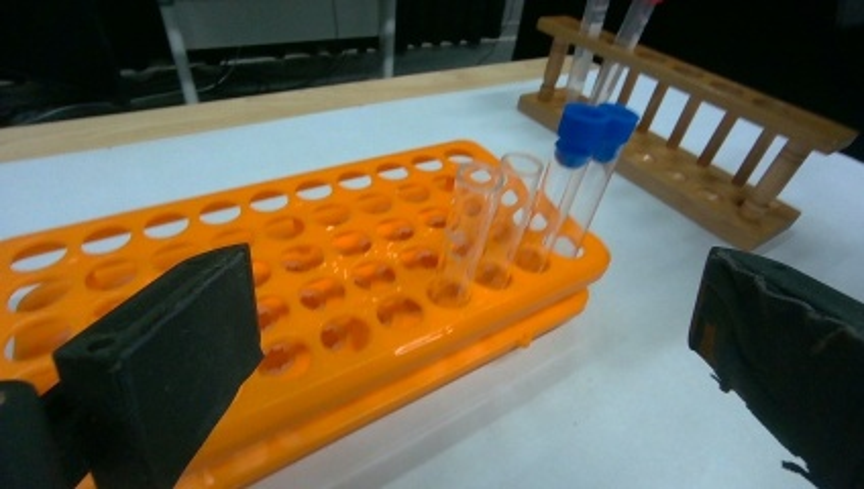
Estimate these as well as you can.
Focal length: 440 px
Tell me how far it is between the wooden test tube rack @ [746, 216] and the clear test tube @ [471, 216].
25.2 centimeters.
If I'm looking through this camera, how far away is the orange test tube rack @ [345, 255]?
19.4 centimeters.
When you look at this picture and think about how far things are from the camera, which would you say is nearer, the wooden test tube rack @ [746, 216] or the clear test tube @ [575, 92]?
The wooden test tube rack.
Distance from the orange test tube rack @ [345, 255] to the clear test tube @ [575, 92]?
30.3 centimeters.
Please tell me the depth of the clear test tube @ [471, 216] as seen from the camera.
15.6 centimeters.
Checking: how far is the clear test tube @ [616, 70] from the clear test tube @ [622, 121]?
23.4 centimeters.
